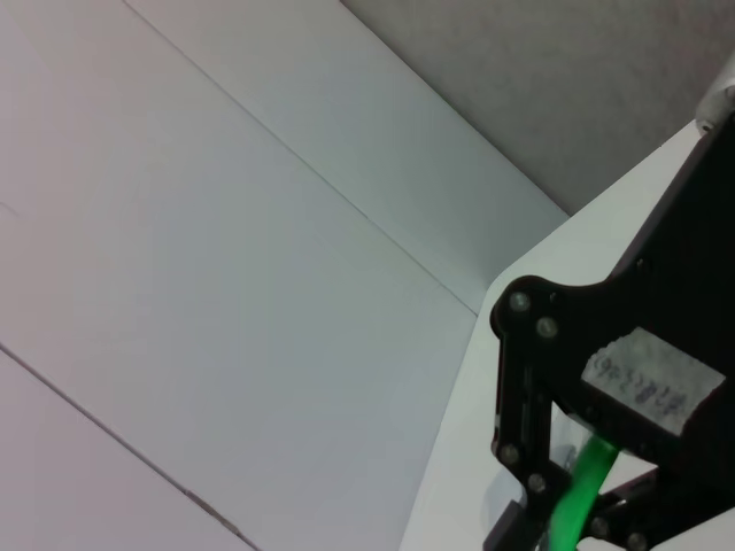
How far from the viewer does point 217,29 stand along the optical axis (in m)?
0.709

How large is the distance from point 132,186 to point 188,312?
10.9 cm

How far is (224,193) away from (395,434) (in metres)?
0.253

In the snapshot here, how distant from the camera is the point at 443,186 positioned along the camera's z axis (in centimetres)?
85.9

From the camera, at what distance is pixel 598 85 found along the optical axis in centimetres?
94.6

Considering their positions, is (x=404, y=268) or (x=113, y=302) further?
(x=404, y=268)

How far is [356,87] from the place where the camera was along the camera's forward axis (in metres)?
0.834

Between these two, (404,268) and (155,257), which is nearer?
(155,257)

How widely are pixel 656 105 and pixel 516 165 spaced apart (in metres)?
0.198

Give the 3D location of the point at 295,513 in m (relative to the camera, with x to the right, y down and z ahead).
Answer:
(-0.046, 0.168, 0.500)

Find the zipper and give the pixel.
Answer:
[586, 482]

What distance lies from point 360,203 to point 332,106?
0.430 feet

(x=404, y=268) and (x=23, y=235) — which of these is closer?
(x=23, y=235)

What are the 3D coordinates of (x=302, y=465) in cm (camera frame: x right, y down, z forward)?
(-4.3, 14.0, 52.3)

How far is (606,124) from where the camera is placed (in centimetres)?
96.9

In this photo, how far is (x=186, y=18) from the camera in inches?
26.88

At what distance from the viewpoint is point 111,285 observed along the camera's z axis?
1.604 ft

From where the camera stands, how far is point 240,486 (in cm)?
48.3
